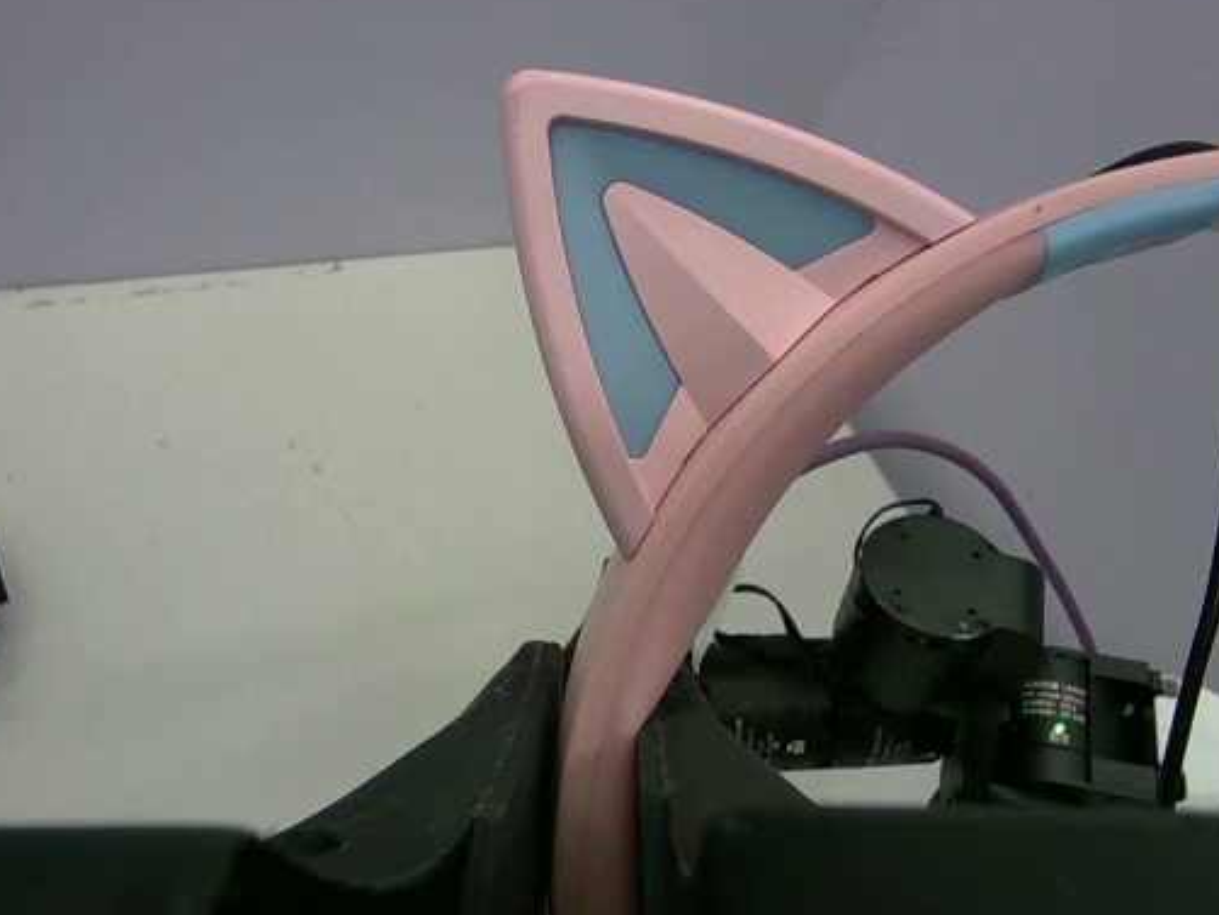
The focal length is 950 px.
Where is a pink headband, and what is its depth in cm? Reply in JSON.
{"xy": [734, 277], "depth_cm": 10.5}
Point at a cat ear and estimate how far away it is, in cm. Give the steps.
Position in the image: (690, 231)
Edges: (505, 89), (773, 361)
Apparent size = √((773 - 505)² + (361 - 89)²) = 382 px
Physical size ≈ 4.1 cm
Distance = focal length × physical size / apparent size = 950 × 4.1 / 382 = 10.2 cm
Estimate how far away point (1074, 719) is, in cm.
36.9
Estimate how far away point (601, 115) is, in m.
0.10
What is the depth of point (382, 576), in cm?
70.2
